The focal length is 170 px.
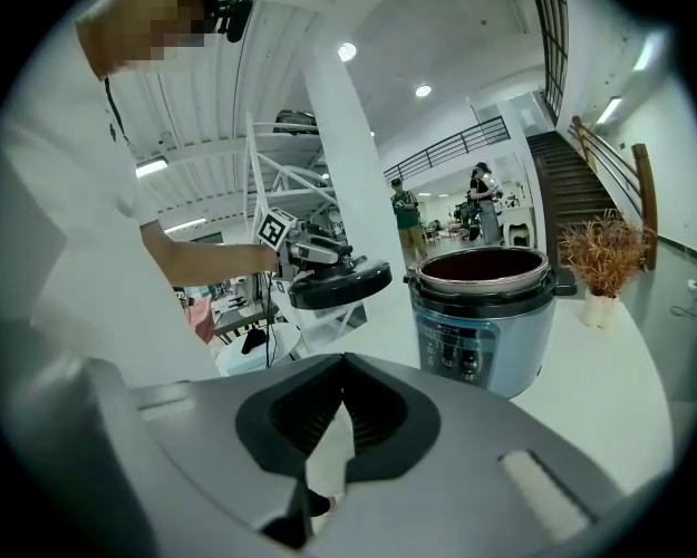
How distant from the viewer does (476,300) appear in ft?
0.551

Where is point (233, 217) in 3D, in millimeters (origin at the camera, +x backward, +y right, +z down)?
(-4607, -3698, -1970)

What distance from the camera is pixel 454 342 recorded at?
18.6 centimetres

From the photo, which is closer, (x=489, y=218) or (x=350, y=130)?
(x=350, y=130)

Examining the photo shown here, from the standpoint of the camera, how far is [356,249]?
3.422 ft

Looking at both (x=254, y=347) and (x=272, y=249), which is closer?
(x=272, y=249)

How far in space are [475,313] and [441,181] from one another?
693.8 centimetres

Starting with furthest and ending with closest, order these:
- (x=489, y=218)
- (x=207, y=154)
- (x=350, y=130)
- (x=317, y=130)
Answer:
1. (x=489, y=218)
2. (x=207, y=154)
3. (x=317, y=130)
4. (x=350, y=130)

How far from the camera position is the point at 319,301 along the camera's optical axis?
0.293 meters

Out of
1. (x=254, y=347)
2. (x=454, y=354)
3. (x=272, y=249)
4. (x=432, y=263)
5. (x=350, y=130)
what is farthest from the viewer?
(x=350, y=130)

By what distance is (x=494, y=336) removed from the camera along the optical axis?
152 mm

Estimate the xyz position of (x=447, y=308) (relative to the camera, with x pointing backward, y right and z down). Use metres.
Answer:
(-0.191, 0.123, 0.037)

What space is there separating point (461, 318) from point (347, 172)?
0.977 m

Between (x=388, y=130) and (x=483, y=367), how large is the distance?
25.528ft

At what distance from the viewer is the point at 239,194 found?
11.198 ft

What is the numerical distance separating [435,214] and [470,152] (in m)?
2.541

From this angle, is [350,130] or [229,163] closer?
[350,130]

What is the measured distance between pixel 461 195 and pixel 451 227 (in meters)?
1.173

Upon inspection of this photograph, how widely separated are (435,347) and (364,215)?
86.0 cm

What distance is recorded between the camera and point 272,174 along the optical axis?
1.348m

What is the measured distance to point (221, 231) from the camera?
4.474 metres

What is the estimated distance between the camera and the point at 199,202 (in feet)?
9.428

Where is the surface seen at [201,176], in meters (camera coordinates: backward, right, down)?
(-2.121, -2.622, -1.795)
